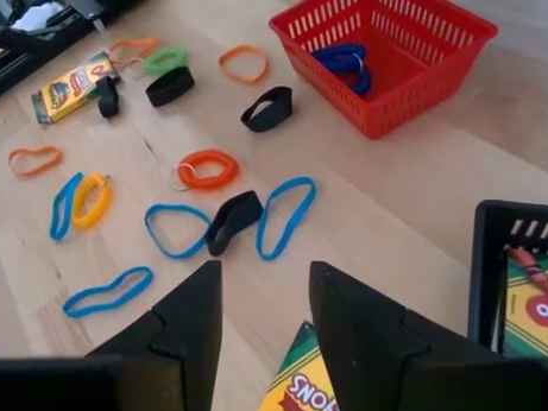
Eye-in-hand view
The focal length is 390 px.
Test item: indicate whether the yellow crayon box near (302, 386) is located left or right of the gripper. Tell me briefly. From what I can see, right.
Is moving up or moving down in the wrist cam view what aims the gripper at the yellow crayon box near (302, 386)? Tell me briefly. Down, in the image.
I want to know how far the yellow crayon box near (302, 386) is from the camera. Answer in centimetres. No need to be exact. Tell me briefly. The camera is 23 cm from the yellow crayon box near (302, 386).
